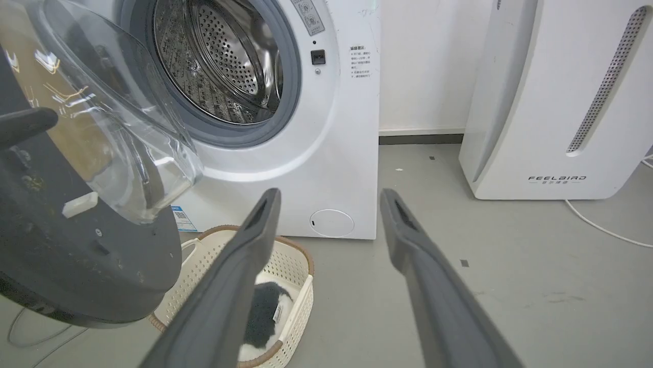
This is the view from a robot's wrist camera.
the basket seen at (300,296) to the surface at (368,24) straight line:
43.6 cm.
nearest to cam (the basket seen at (300,296)|the surface at (286,124)):
The basket seen at (300,296).
the surface at (255,154) range from camera:
55.6 cm.
d(the surface at (255,154), the surface at (580,231)):
85.2 cm.
lens-to-surface at (435,27) distance:
77.7 cm.
the surface at (458,135) depth:
98.7 cm.
the surface at (368,24) distance from lens:
35.2 cm.
the surface at (556,268) ↔ the surface at (458,135) distance:
56.8 cm.
